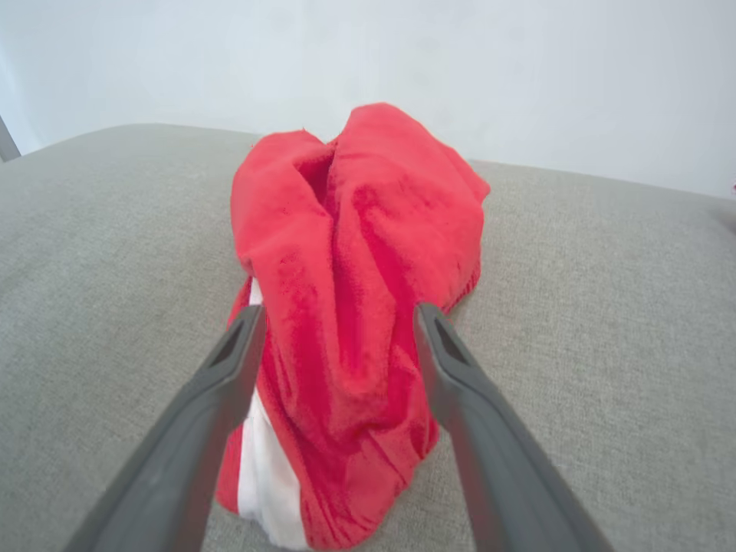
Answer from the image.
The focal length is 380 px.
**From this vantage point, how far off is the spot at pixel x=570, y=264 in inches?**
9.4 inches

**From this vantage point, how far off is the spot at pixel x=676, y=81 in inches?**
17.7 inches

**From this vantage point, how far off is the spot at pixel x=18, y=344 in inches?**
7.7 inches

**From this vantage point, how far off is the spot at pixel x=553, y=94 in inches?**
19.7 inches

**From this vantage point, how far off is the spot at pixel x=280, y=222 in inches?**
6.4 inches

